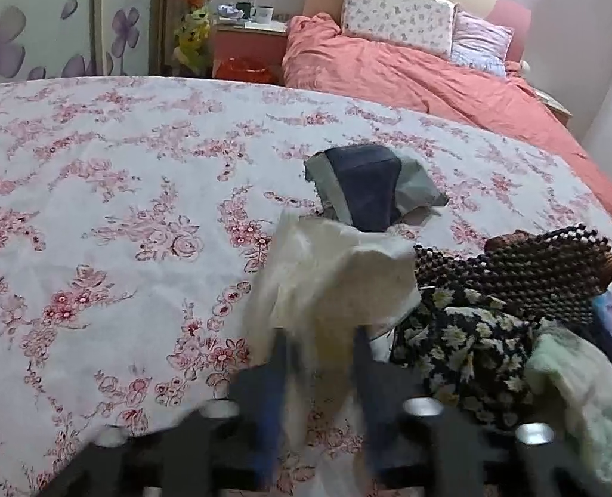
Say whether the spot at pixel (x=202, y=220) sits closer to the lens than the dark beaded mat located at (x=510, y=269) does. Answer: No
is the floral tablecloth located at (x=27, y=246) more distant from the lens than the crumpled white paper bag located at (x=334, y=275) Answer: Yes
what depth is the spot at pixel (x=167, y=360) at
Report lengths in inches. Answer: 5.8in
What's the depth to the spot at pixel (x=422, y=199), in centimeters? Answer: 24.9cm
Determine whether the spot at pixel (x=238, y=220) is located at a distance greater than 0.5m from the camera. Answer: No
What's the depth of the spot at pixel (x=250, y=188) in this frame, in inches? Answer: 9.6in
